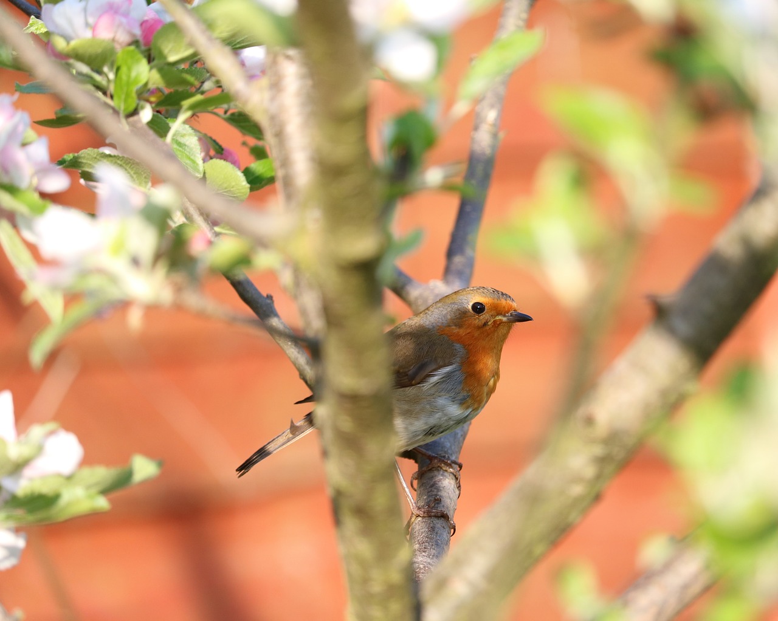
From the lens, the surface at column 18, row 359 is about 0.586 m away.
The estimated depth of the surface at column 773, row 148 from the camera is 0.190 m.
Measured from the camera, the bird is 0.474 m away.
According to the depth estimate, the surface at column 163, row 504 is 0.599 m from the camera.
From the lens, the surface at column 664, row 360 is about 0.198 m away.
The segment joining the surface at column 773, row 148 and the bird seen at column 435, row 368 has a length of 0.291 m.
